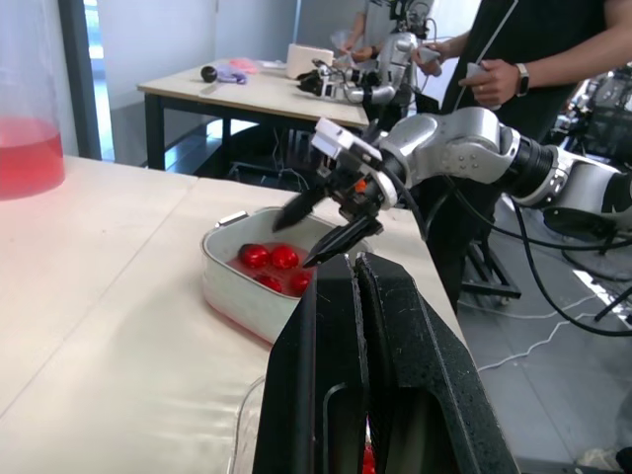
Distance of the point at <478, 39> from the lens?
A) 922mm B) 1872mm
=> A) 922mm
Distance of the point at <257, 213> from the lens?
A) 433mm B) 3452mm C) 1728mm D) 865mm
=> A) 433mm
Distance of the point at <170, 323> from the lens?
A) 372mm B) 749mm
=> A) 372mm
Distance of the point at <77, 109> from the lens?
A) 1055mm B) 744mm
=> A) 1055mm
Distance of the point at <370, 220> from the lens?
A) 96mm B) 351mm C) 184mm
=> B) 351mm
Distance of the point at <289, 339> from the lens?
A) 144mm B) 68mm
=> B) 68mm
